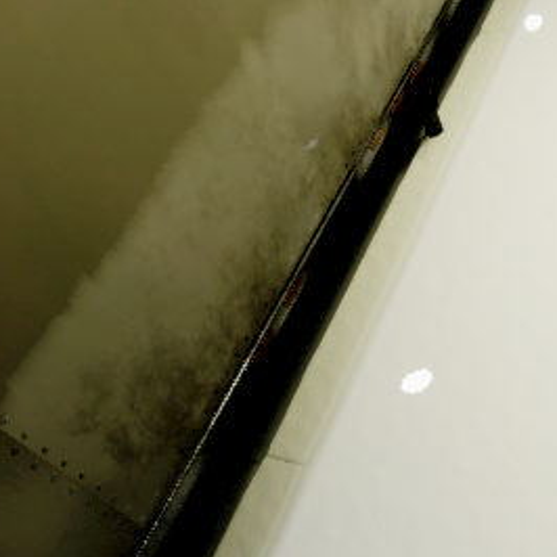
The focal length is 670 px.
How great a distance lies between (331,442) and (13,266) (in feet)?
8.23

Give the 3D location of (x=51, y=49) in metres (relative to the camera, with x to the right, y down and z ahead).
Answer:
(-0.87, -0.89, 2.72)

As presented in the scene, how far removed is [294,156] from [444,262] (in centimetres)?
168

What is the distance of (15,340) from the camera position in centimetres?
270

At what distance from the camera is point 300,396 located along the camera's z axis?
4756mm

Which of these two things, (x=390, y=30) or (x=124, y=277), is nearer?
(x=124, y=277)

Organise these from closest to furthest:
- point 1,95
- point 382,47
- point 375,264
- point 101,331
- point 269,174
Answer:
point 1,95 < point 101,331 < point 269,174 < point 382,47 < point 375,264

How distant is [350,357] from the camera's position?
479cm

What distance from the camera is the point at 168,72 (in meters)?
3.21

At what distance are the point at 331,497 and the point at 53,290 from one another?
89.5 inches

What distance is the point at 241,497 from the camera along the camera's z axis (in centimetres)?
468

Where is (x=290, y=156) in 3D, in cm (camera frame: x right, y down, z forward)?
(9, -72, 400)

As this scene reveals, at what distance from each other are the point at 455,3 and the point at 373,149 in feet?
6.15

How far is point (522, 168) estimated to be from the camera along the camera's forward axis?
211 inches

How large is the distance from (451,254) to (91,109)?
309 centimetres

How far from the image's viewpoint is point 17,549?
9.09 feet

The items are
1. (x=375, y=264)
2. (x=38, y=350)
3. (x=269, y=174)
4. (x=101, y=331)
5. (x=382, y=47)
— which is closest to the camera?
(x=38, y=350)

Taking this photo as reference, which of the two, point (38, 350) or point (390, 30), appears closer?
point (38, 350)

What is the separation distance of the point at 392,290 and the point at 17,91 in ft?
10.5

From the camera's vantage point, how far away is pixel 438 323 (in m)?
4.68

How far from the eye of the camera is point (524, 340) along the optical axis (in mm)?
4292

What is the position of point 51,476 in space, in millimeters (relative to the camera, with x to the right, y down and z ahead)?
(-932, 830, 2868)

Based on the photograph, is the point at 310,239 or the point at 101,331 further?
the point at 310,239
